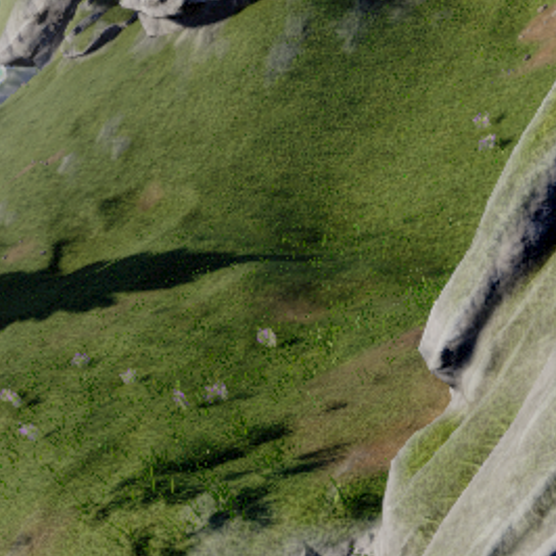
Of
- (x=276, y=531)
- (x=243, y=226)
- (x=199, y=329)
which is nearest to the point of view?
(x=276, y=531)

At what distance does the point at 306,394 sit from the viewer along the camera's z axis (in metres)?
16.5

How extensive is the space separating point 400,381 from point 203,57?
2800 centimetres

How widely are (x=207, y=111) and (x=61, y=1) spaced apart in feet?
81.8

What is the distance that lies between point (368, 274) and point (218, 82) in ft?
56.7

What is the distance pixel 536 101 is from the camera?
2768 centimetres

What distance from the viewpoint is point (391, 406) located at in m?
14.2

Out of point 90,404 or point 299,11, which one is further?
point 299,11

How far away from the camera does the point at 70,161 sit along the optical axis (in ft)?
126

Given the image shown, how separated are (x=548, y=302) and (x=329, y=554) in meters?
6.06

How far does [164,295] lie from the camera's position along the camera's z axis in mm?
25996

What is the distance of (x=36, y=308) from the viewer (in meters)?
28.7

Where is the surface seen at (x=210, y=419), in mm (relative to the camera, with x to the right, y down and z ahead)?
(-1696, 3529, 16445)

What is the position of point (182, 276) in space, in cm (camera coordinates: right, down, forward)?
(-385, 2, 2689)

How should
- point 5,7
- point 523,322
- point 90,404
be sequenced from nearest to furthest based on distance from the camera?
1. point 523,322
2. point 90,404
3. point 5,7

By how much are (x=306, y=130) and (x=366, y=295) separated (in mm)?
12409

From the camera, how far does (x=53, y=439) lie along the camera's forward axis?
18.0 m

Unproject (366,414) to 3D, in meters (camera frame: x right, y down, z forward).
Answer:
(1.78, 2.90, 14.28)

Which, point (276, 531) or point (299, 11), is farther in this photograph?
point (299, 11)

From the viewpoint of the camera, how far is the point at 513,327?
5.82m

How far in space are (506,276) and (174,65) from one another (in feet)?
120

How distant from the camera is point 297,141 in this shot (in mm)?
32862

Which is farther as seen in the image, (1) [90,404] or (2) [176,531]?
(1) [90,404]
